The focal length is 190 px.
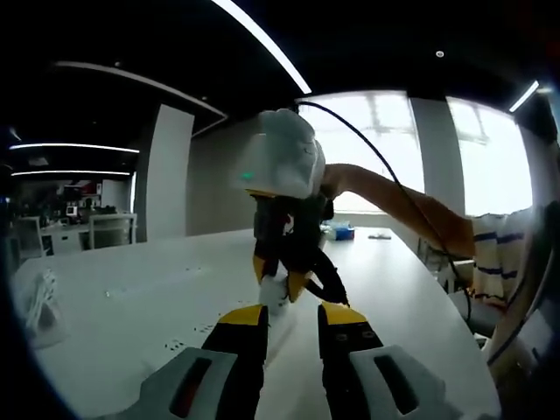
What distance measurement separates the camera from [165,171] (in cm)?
222.8

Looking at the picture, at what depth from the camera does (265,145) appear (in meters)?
0.134

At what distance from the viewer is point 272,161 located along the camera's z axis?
13.5cm

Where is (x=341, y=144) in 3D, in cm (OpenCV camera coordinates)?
(71.2, -100.7, 226.2)

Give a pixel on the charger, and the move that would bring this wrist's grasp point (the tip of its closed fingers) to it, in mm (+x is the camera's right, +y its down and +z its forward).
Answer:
(273, 292), offset (-16, 37, 88)

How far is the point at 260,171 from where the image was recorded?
0.138 metres

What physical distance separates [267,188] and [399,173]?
236.1 cm

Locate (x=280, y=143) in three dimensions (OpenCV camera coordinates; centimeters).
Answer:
(-0.6, -5.9, 13.3)

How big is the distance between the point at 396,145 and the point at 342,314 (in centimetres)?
251.0

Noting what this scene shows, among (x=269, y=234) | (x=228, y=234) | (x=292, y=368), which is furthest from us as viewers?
(x=228, y=234)

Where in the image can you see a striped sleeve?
(494,262)

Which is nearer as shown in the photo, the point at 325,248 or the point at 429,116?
the point at 325,248

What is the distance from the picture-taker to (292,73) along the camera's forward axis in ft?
5.478

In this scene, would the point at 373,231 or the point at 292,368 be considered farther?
the point at 373,231

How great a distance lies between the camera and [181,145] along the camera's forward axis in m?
2.401

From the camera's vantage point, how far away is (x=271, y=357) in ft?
0.542

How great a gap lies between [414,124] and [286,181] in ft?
8.597

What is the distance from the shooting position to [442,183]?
1666 mm

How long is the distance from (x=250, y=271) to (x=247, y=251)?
0.247 m
